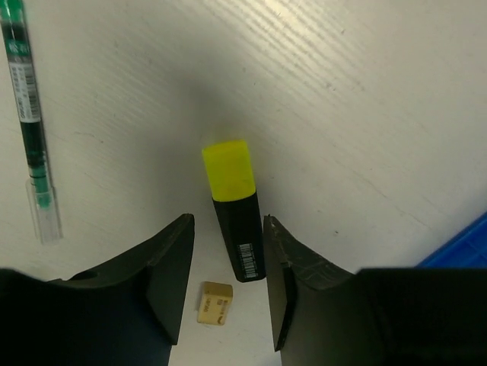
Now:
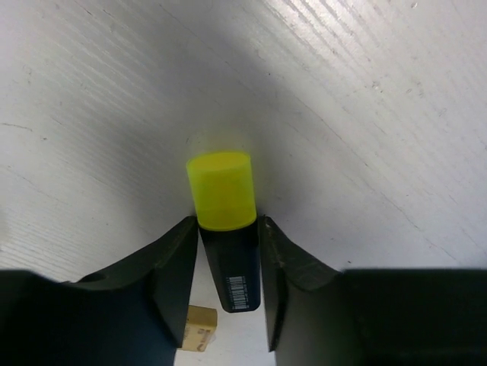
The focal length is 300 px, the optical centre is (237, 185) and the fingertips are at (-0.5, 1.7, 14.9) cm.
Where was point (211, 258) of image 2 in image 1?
[223, 228]
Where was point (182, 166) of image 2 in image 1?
[198, 154]
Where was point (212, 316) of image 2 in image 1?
[228, 289]
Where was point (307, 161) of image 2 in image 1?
[289, 146]
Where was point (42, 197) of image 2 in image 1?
[96, 188]
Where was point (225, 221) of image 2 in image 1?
[232, 193]
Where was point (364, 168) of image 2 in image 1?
[333, 149]
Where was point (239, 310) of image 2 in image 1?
[250, 279]
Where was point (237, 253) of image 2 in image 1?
[242, 219]
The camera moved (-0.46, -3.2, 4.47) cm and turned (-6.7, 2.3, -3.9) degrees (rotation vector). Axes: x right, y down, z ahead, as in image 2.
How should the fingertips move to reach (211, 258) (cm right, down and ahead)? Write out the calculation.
Same point in image 1: (223, 228)
Lens distortion: small
With the camera's turn undone = (223, 228) rotated by (6.7, -2.3, 3.9) degrees = (209, 191)
Parallax in y = 191 - 258 = -67 px
Pixels from centre = 191 - 185 = 6 px
Depth = (focal length * move down - pixels from centre * move ahead) / parallax = (300 * (-3.2) - 6 * 4.47) / (-67) = (-960 - 26.82) / (-67) = -986.82 / (-67) = 14.7 cm
Right of the camera = (x - centre x) * depth / focal length = (211 - 237) * 14.7 / 300 = -1.3 cm
Down from the camera = (y - centre y) * depth / focal length = (258 - 185) * 14.7 / 300 = 3.6 cm
Offset = (right, down, depth) - fingertips = (-1.3, 3.6, 14.7) - (-0.5, 1.7, 14.9) = (-0.8, 1.9, -0.2) cm
Between the fingers? maybe
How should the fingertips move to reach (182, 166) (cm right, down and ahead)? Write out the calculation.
Same point in image 1: (198, 154)
Lens distortion: small
With the camera's turn undone = (198, 154) rotated by (6.7, -2.3, 3.9) degrees = (188, 115)
Parallax in y = 115 - 166 = -51 px
Pixels from centre = 115 - 185 = -70 px
Depth = (focal length * move down - pixels from centre * move ahead) / parallax = (300 * (-3.2) - (-70) * 4.47) / (-51) = (-960 - (-312.9)) / (-51) = -647.1 / (-51) = 12.7 cm
Right of the camera = (x - centre x) * depth / focal length = (182 - 237) * 12.7 / 300 = -2.3 cm
Down from the camera = (y - centre y) * depth / focal length = (166 - 185) * 12.7 / 300 = -0.8 cm
Offset = (right, down, depth) - fingertips = (-2.3, -0.8, 12.7) - (-0.5, 1.7, 14.9) = (-1.8, -2.5, -2.2) cm
Between the fingers? no
